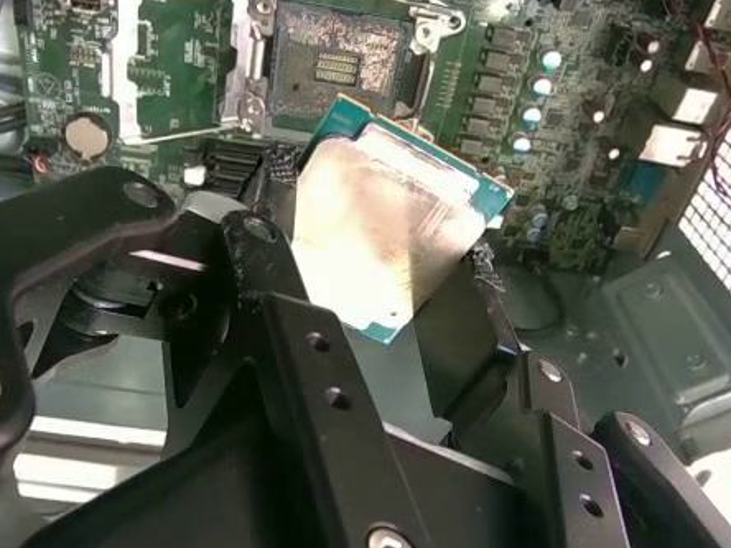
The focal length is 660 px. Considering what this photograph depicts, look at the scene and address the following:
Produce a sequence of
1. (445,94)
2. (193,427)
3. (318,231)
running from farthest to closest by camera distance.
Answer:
(445,94) > (318,231) > (193,427)

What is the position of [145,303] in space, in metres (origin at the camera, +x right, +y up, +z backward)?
(-0.035, -0.005, -0.103)

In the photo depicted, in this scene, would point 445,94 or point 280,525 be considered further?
point 445,94

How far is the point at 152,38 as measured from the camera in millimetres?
283

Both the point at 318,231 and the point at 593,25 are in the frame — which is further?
the point at 593,25

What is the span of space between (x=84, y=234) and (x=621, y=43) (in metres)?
0.264

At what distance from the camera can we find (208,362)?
10.2 centimetres

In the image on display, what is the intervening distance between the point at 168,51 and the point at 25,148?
83 mm

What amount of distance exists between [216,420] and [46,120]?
26.6 centimetres

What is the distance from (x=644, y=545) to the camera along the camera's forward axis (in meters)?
0.101

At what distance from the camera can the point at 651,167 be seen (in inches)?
12.51

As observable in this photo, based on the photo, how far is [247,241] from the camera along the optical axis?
0.354 feet

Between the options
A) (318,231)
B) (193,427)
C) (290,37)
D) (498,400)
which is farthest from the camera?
(290,37)

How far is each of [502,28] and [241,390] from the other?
0.241m

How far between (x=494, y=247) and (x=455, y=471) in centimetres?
27.4

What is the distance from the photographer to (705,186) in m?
0.290

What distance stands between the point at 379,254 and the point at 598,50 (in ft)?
0.655

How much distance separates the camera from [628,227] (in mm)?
321

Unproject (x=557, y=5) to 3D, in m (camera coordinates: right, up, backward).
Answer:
(0.078, 0.110, -0.272)

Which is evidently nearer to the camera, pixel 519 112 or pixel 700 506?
pixel 700 506

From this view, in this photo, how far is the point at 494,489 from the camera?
0.089m

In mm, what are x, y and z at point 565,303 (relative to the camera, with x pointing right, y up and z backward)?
(100, -15, -336)

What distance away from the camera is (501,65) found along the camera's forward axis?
29.0cm
